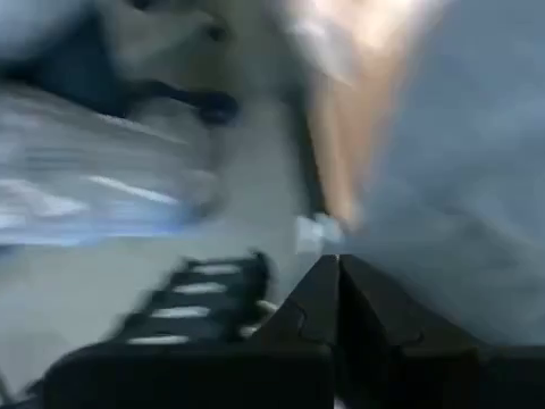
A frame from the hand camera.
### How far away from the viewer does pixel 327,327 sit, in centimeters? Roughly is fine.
The depth is 6 cm.

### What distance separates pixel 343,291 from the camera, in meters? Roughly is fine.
0.09 m.

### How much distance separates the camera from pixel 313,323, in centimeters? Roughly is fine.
Roughly 6 cm from the viewpoint.

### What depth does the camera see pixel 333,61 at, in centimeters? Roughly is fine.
Estimated at 18 cm.

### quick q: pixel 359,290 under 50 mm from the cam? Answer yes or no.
no

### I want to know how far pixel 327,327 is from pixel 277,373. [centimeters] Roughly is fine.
I get 3 cm.

